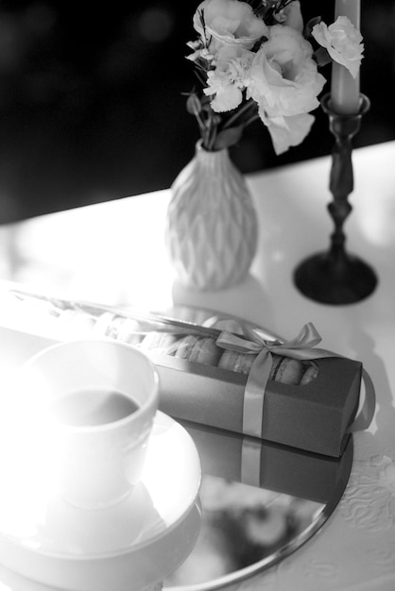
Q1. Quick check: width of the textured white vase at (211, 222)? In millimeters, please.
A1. 65 millimeters.

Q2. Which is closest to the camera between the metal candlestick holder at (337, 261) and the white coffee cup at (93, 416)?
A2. The white coffee cup.

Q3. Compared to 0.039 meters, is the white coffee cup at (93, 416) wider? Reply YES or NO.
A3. YES.

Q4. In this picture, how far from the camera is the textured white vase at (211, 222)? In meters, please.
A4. 1.08 meters.

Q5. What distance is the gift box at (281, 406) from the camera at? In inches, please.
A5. 36 inches.

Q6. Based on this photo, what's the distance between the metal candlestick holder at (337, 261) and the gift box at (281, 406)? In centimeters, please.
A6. 24 centimeters.

